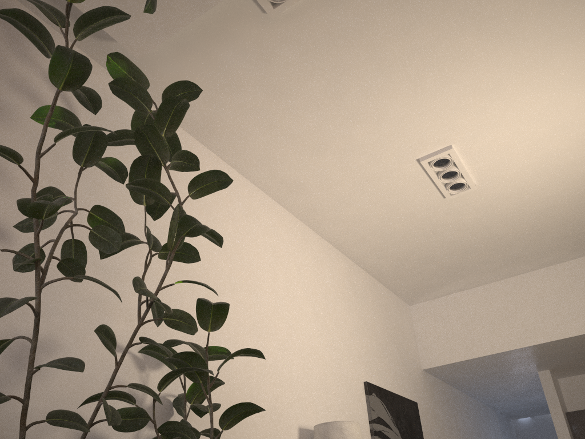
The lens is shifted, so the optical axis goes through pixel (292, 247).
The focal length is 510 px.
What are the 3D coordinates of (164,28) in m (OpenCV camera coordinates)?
(-0.66, -1.13, 2.61)

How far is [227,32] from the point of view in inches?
110

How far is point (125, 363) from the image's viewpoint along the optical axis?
2.40m

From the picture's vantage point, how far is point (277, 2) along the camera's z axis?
2621mm

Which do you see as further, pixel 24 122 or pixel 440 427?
pixel 440 427

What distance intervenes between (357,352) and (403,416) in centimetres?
93

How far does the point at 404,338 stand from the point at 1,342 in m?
4.97

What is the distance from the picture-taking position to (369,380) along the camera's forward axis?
4670 millimetres

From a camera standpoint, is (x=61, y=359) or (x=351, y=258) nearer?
(x=61, y=359)

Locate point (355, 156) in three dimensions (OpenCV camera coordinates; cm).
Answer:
(47, -68, 380)

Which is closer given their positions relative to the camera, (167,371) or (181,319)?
(181,319)

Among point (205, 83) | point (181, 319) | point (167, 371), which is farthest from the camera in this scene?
point (205, 83)

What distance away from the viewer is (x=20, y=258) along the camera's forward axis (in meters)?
1.61

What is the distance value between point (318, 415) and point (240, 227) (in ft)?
4.88

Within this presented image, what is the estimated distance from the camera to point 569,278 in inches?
217

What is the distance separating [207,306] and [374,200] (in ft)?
8.57

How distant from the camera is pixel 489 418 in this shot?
8065 millimetres

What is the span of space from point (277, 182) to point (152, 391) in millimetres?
2458

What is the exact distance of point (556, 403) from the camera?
6216 millimetres

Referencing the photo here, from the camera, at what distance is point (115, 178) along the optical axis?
2246 millimetres

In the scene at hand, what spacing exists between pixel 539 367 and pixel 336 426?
13.3 ft

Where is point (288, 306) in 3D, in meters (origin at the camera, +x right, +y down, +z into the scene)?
(-0.03, 0.45, 3.86)

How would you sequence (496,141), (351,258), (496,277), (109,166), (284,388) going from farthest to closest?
(496,277) > (351,258) > (496,141) > (284,388) > (109,166)
